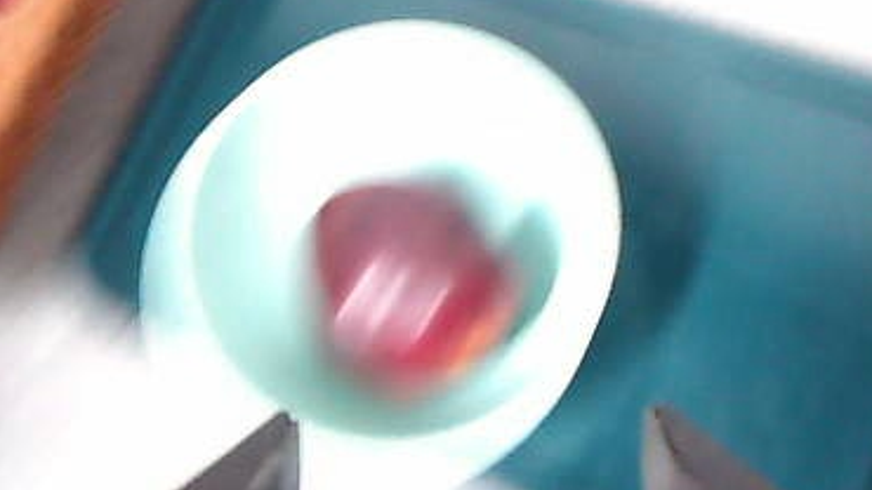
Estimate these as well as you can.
**Which way should the gripper drift, left or right, to steer clear of the dark green tray at 828,215?
1) left 2) right**
1) left

**Between saying the dark green tray at 828,215 is on the photo's right and saying it is on the photo's left, which is the mistake, the second or the first?
1) the first 2) the second**
2) the second

